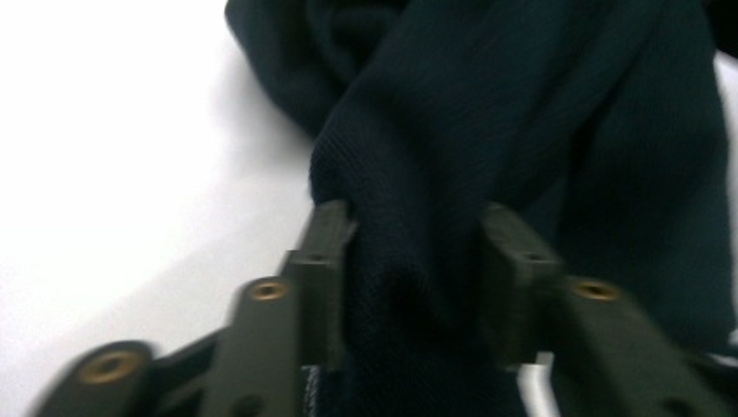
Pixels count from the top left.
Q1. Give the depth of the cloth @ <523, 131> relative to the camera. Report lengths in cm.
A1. The depth of the cloth @ <523, 131> is 11.1 cm.

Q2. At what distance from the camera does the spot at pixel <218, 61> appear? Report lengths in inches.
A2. From the lens, the spot at pixel <218, 61> is about 8.8 in away.

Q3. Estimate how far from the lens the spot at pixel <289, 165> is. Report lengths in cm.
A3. The spot at pixel <289, 165> appears at a camera distance of 18.9 cm.

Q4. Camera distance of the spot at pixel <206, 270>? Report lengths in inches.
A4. The depth of the spot at pixel <206, 270> is 5.9 in.

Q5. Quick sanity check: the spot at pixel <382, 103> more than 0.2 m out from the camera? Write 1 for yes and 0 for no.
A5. 0

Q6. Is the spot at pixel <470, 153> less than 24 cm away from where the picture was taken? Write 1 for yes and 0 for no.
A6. 1

